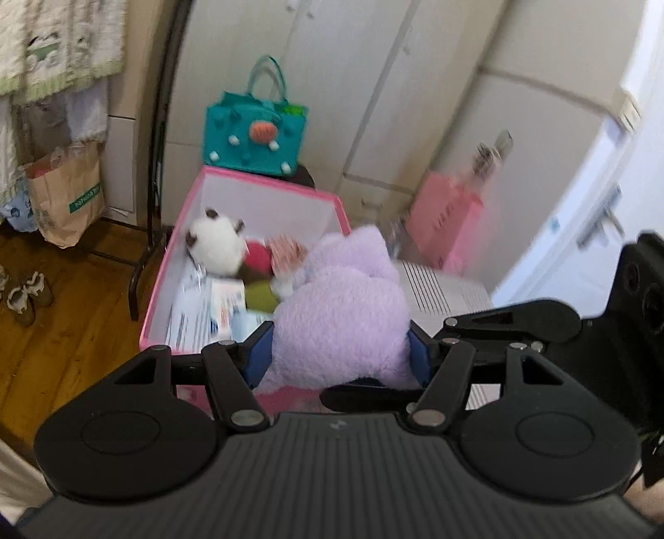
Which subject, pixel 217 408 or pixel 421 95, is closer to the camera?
pixel 217 408

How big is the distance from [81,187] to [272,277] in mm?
991

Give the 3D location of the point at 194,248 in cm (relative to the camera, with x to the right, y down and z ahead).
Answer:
(-17.6, -0.9, 35.9)

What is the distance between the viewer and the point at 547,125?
680mm

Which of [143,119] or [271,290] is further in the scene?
[143,119]

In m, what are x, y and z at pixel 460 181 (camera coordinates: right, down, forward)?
(0.434, -0.260, 1.002)

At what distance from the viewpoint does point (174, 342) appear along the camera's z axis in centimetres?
29.5

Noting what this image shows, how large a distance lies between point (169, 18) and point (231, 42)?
1.061 feet

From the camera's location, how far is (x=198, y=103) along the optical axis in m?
0.890

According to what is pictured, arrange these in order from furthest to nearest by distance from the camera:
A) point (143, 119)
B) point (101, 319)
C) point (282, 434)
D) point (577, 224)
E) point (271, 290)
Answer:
point (143, 119) > point (101, 319) > point (577, 224) > point (271, 290) > point (282, 434)

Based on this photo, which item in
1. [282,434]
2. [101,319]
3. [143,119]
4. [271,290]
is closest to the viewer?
[282,434]

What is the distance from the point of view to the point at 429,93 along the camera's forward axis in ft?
3.376

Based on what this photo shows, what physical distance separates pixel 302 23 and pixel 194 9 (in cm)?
36.5

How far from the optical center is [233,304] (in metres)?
0.345

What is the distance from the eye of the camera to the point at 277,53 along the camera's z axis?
0.844 metres

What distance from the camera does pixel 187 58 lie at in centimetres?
77.6

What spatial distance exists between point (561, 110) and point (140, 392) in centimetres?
98.9

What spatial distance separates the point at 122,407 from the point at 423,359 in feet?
0.334

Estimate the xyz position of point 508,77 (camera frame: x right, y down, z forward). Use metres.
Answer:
(0.616, -0.635, 0.841)

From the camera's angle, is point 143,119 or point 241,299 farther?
point 143,119

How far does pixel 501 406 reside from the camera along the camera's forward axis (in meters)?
0.057

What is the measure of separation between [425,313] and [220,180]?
386mm

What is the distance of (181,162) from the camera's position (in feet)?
3.325
